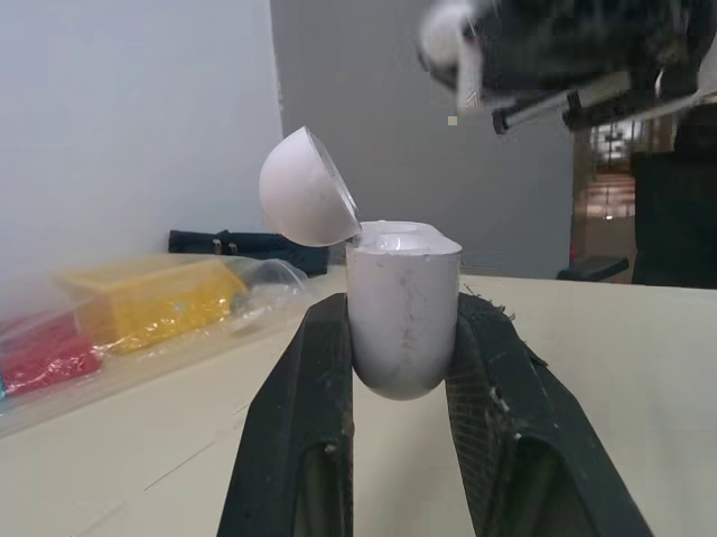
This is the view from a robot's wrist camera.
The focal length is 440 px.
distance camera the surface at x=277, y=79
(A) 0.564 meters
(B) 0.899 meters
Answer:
(B) 0.899 meters
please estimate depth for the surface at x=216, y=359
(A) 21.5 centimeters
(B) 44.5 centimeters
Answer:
(B) 44.5 centimeters
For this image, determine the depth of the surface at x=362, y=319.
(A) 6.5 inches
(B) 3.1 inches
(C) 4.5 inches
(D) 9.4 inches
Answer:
(B) 3.1 inches
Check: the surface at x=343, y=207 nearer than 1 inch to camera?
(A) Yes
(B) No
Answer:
(B) No
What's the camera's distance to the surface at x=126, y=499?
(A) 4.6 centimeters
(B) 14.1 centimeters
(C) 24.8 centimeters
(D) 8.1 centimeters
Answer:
(C) 24.8 centimeters
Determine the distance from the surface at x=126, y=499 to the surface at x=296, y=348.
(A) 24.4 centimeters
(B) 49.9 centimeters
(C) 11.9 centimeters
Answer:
(A) 24.4 centimeters
